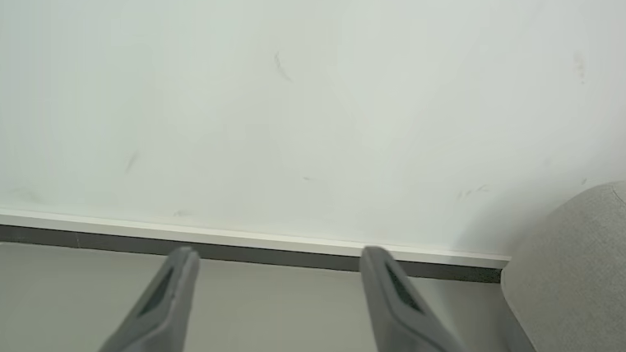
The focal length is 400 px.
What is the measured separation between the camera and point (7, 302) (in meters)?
0.561

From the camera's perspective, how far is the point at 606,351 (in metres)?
0.482

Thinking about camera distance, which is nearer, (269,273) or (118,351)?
(118,351)

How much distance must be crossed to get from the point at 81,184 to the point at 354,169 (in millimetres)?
451

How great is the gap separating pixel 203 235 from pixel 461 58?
49.1 centimetres

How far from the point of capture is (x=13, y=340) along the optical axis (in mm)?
513

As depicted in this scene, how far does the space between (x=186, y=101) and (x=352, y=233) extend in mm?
377

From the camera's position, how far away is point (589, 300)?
0.520 m

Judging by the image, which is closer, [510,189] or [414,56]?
[414,56]

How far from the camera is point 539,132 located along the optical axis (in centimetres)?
68.5

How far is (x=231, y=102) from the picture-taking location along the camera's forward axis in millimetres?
593

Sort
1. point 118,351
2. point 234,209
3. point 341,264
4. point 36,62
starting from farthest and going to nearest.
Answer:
point 341,264 > point 234,209 > point 36,62 > point 118,351

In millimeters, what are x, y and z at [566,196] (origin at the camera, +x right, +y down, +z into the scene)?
(453, 40, 765)

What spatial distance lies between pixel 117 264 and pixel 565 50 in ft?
2.550

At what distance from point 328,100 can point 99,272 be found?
48.3cm

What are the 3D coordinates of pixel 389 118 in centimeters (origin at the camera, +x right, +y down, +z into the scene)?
(11.4, -8.6, 63.9)

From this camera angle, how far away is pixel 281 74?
58.1 centimetres

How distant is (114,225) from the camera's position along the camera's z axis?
66.8cm

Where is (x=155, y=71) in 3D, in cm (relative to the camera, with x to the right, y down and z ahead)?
(-21.8, -14.5, 55.4)

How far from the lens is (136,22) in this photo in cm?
52.1

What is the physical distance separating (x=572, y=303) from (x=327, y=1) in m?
0.506

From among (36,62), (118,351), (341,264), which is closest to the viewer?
(118,351)

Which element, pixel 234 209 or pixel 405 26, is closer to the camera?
pixel 405 26
